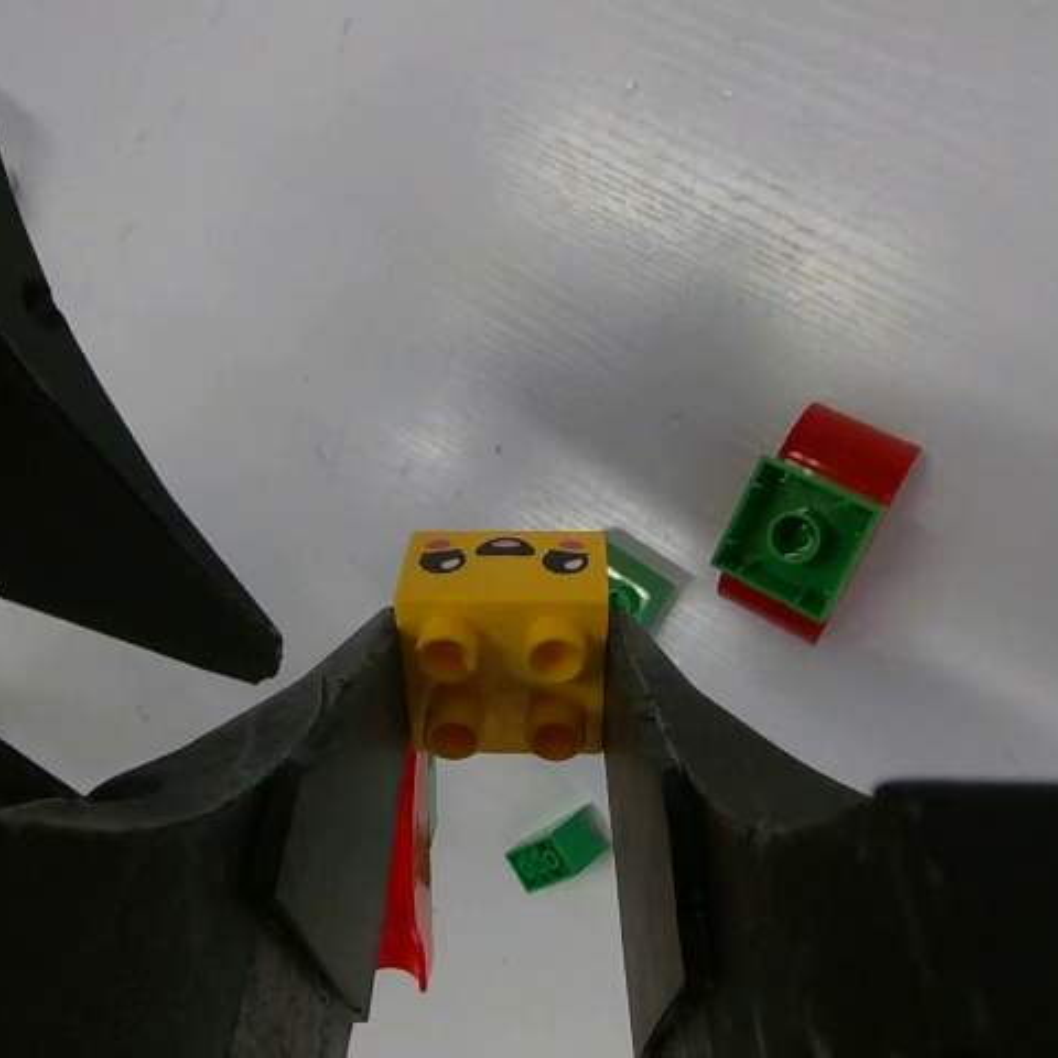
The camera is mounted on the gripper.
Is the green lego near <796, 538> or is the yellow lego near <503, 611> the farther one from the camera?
the green lego
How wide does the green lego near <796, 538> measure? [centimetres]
approximately 3.2 centimetres
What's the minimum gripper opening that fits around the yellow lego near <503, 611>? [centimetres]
approximately 3.0 centimetres
